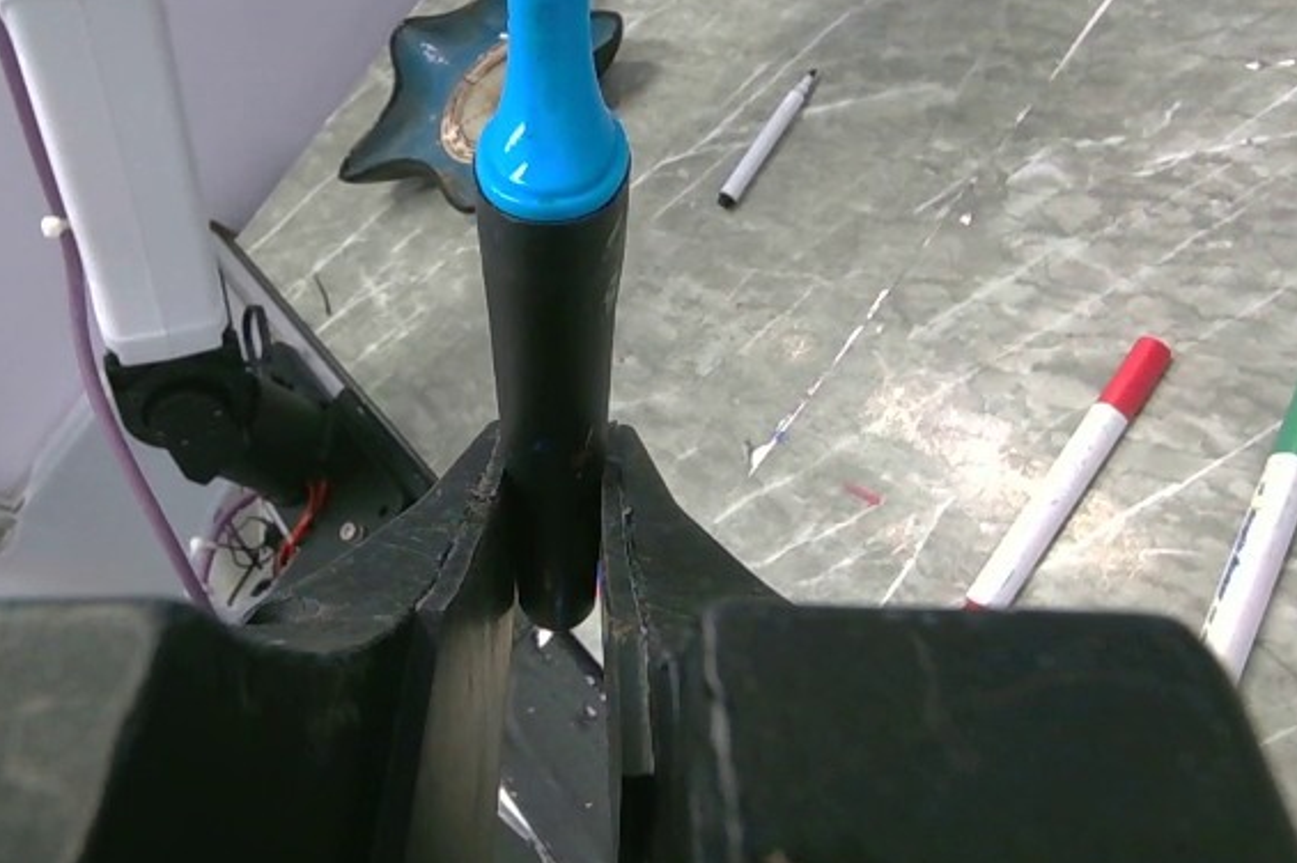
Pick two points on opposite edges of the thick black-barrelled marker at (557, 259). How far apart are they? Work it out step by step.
Real size ~ 1.5 cm
Edges: (482, 254), (620, 264)
Apparent size = sqrt((620 - 482)**2 + (264 - 254)**2) = 138 px
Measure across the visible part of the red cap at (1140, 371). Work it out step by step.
Real size ~ 2.9 cm
Edges: (1116, 408), (1161, 342)
Apparent size = sqrt((1161 - 1116)**2 + (408 - 342)**2) = 80 px
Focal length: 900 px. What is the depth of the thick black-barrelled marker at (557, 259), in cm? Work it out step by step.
Depth = focal length * real size / apparent size = 900 * 1.5 / 138 = 9.8 cm
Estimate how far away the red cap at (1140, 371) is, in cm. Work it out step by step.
Depth = focal length * real size / apparent size = 900 * 2.9 / 80 = 32.6 cm
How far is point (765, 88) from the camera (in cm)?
49.2
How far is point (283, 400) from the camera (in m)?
0.52
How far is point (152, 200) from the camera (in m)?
0.39
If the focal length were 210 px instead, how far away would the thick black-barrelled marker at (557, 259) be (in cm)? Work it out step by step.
Depth = focal length * real size / apparent size = 210 * 1.5 / 138 = 2.3 cm
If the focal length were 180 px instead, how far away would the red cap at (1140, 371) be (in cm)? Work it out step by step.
Depth = focal length * real size / apparent size = 180 * 2.9 / 80 = 6.5 cm
